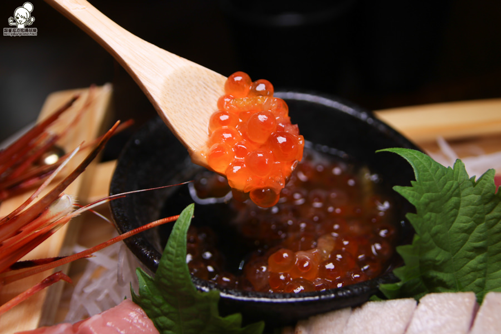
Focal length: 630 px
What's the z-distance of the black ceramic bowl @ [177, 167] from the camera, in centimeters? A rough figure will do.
About 17 centimeters.
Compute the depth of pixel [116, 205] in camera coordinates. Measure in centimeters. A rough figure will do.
Roughly 14 centimeters from the viewpoint.
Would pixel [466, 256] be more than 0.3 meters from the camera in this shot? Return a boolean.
False
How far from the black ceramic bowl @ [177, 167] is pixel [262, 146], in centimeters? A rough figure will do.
Close to 4 centimeters.
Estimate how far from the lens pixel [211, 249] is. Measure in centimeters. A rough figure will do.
Its depth is about 15 centimeters.
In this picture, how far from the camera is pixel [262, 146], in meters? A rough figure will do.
It's about 0.14 meters away.
